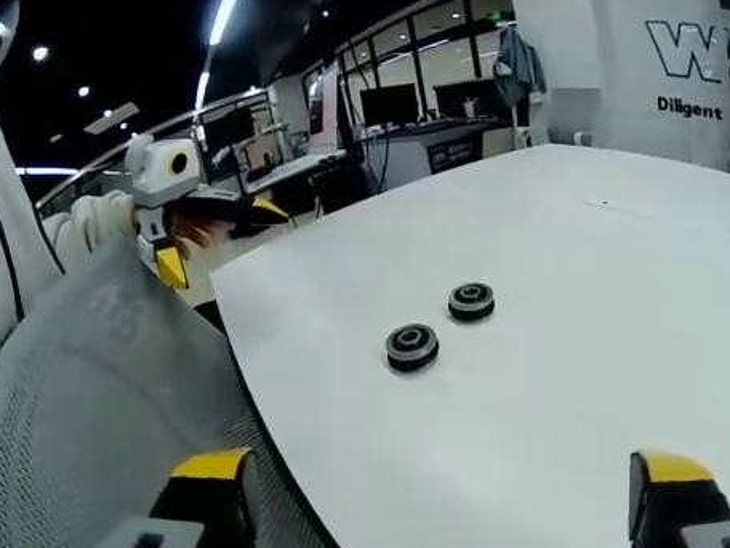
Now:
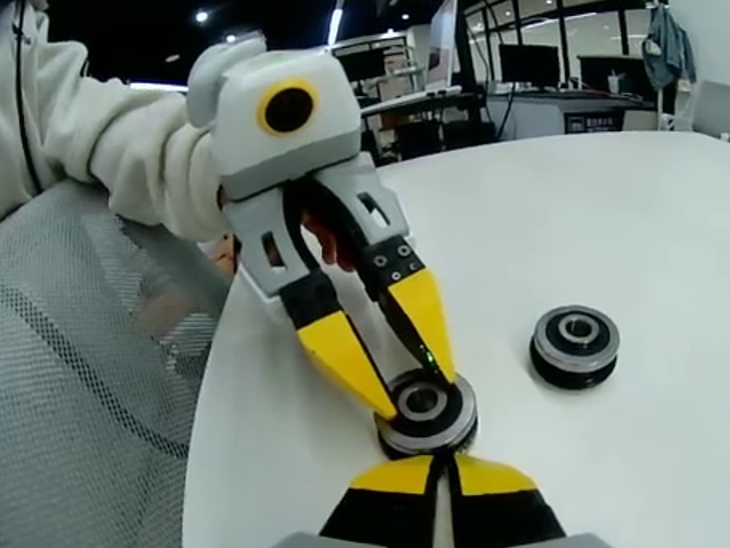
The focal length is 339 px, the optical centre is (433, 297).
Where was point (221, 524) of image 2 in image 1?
[321, 445]
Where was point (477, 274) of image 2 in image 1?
[405, 284]
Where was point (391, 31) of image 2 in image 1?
[253, 88]
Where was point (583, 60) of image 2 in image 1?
[439, 90]
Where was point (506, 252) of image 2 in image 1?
[417, 269]
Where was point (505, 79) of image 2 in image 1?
[367, 123]
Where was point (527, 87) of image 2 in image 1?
[389, 127]
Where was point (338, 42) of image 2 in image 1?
[205, 105]
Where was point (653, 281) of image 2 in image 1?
[509, 263]
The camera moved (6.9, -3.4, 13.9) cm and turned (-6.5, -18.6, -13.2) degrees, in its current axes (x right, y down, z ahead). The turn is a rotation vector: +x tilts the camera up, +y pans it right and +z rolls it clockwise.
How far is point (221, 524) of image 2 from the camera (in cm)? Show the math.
In image 1: (321, 445)
Lens distortion: too large to triangulate
Depth by eye ~ 10.2 cm
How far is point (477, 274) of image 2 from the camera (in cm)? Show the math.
In image 1: (405, 284)
Lens distortion: small
Corrected for the turn = (405, 284) rotated by (6.5, 18.6, 13.2) degrees = (525, 251)
Shift in x = 525 - 477 = 48 px
Pixels from centre = 525 - 433 = 92 px
Depth = (focal length * move right - pixels from centre * move ahead) / shift = (339 * 6.9 - 92 * 13.9) / 48 = (2339.1 - 1278.8) / 48 = 1060.3 / 48 = 22.1 cm
